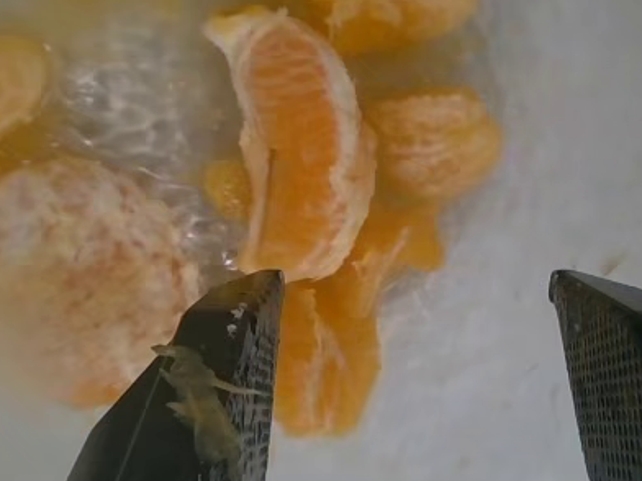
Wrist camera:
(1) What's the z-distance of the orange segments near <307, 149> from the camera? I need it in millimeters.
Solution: It's about 124 mm away.
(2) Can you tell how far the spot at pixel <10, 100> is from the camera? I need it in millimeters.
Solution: The camera is 127 mm from the spot at pixel <10, 100>.
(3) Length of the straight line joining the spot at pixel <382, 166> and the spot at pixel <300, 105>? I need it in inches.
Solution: Approximately 0.9 in.
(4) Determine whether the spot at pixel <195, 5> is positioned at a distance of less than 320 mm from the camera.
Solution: Yes.
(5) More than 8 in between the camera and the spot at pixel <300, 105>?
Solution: No.
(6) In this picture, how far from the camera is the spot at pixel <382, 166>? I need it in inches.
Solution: The camera is 5.2 in from the spot at pixel <382, 166>.
